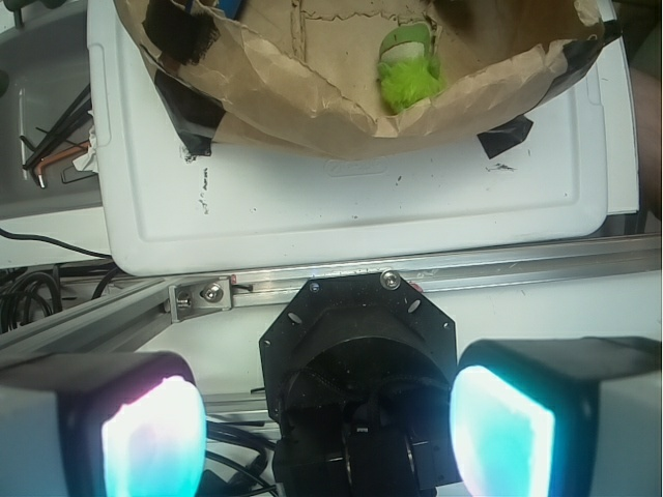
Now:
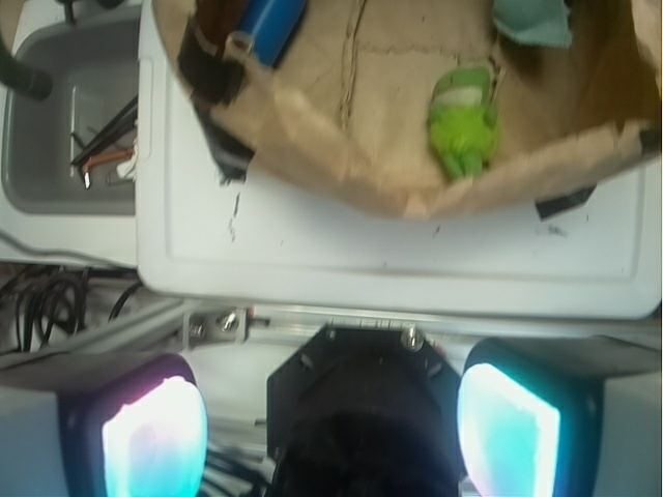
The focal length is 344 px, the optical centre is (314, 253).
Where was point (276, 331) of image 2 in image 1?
[260, 294]
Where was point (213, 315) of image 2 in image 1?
[197, 286]
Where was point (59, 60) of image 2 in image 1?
[3, 63]
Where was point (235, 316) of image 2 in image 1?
[219, 285]
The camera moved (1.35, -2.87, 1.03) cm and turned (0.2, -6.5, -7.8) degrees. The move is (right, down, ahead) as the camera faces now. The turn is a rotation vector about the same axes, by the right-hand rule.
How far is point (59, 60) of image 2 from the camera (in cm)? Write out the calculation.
In image 1: (3, 63)
Lens distortion: too large to triangulate
Estimated depth ≈ 30.9 cm
